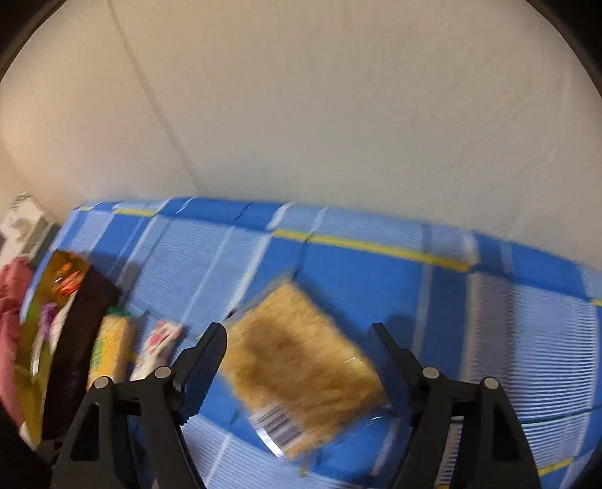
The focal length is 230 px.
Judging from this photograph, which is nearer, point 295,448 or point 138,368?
point 295,448

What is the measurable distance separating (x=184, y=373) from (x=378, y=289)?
0.420 feet

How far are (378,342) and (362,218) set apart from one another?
0.122 meters

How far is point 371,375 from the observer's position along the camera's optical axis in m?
0.104

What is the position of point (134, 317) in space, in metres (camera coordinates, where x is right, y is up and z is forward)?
(-0.160, -0.054, 0.185)

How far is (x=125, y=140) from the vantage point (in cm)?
24.5

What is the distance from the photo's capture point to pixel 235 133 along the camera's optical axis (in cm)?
20.0

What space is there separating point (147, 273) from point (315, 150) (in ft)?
0.691

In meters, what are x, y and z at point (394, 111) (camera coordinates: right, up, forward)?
(0.073, 0.111, 0.133)

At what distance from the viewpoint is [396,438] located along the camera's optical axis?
3.74 inches

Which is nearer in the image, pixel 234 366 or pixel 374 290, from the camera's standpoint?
pixel 234 366

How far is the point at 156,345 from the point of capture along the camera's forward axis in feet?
0.492

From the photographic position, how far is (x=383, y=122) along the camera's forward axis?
0.145m

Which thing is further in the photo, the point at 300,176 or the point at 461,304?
the point at 300,176

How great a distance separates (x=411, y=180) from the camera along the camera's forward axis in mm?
177

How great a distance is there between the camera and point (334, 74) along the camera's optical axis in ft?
0.409

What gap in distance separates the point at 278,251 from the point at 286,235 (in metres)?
0.017
